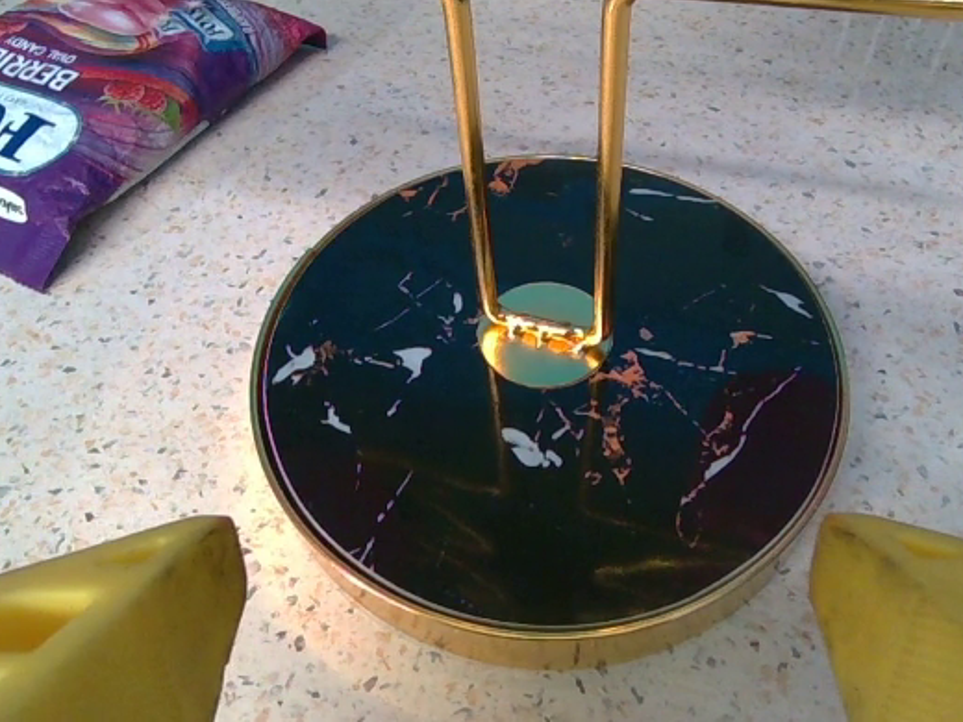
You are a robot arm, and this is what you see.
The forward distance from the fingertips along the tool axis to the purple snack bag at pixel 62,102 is 197 mm.
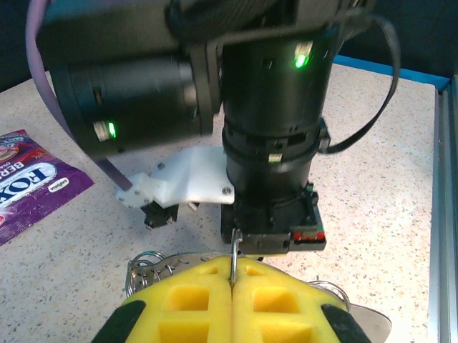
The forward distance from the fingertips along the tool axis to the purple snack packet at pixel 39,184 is 207 mm.
